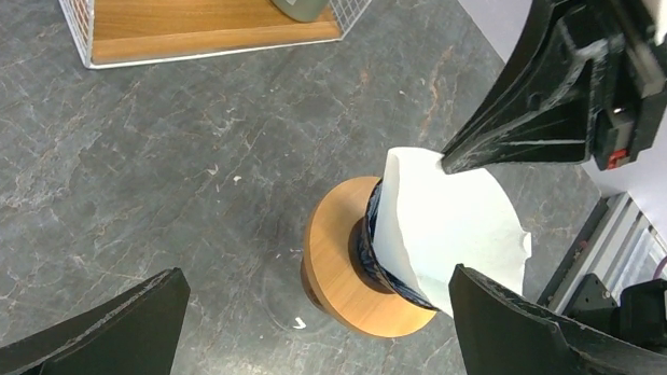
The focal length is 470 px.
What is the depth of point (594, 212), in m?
0.747
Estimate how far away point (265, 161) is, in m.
0.486
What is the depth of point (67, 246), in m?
0.379
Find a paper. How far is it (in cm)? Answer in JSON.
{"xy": [447, 220], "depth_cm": 26.9}
